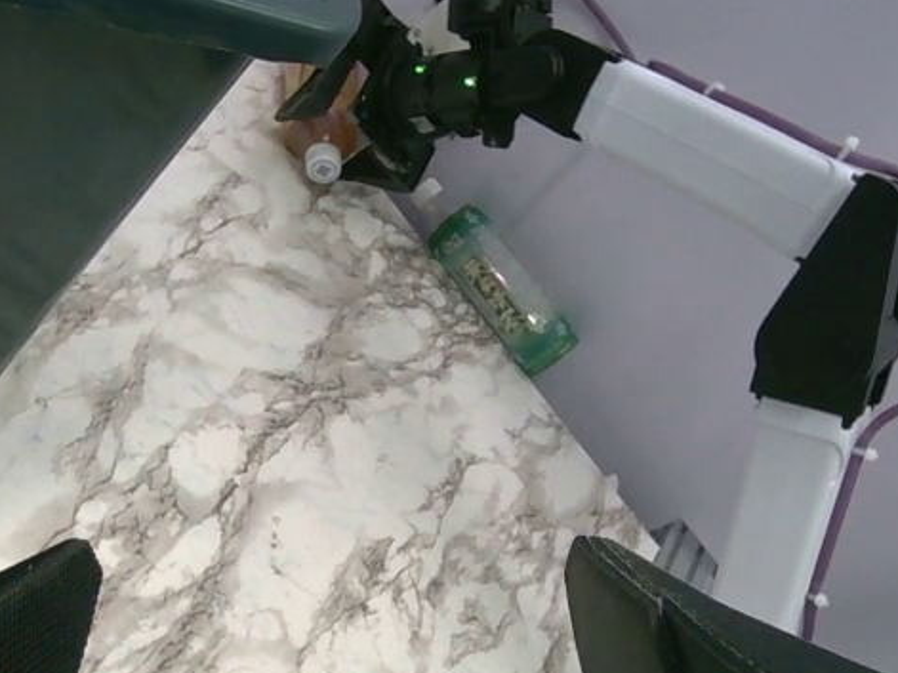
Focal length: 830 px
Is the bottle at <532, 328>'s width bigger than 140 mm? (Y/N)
N
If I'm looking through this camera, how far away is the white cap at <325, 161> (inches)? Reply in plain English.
The white cap at <325, 161> sits 28.6 in from the camera.
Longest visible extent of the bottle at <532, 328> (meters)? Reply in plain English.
The maximum extent of the bottle at <532, 328> is roughly 0.174 m.
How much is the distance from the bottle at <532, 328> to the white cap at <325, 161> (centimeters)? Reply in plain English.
Measured point to point, the bottle at <532, 328> and the white cap at <325, 161> are 25.1 cm apart.
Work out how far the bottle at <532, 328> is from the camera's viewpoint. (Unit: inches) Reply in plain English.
The camera sees the bottle at <532, 328> at a depth of 31.5 in.
